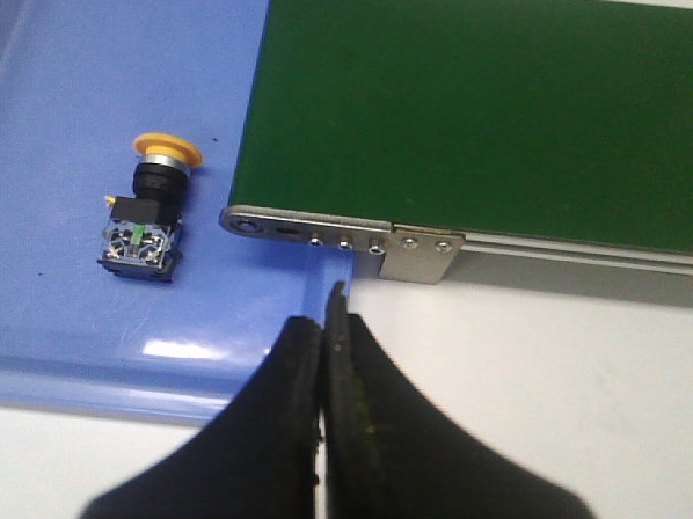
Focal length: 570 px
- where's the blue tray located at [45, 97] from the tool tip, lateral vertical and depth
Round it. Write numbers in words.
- Left: seventeen centimetres, up: two centimetres, forward: twenty-six centimetres
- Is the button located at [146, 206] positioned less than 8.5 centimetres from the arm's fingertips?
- No
